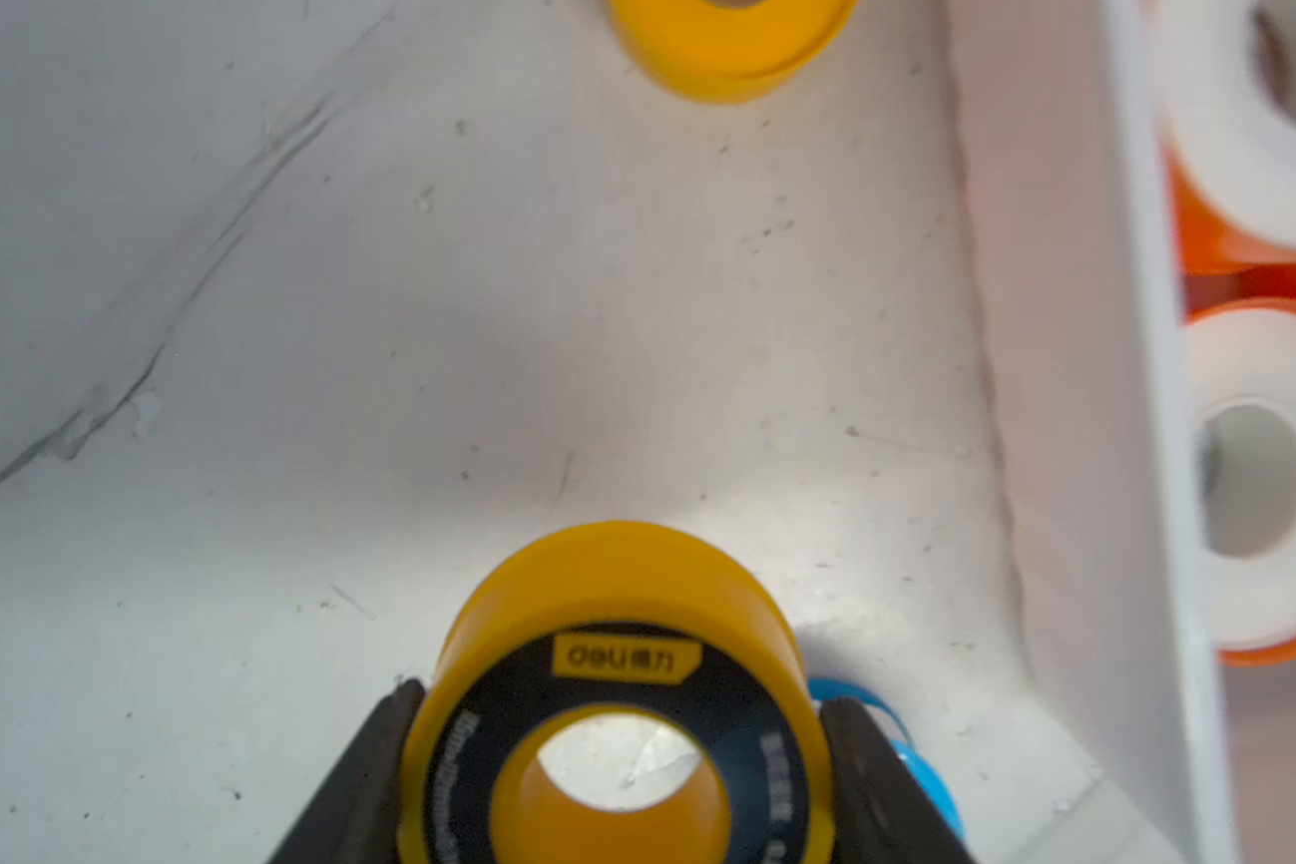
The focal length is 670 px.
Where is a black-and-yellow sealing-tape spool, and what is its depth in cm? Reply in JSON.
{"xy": [618, 617], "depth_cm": 7.9}
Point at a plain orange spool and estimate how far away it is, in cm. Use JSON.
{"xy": [1216, 246], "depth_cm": 11.5}
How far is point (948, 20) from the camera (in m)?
0.16
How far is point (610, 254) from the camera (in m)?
0.16
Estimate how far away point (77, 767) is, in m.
0.15
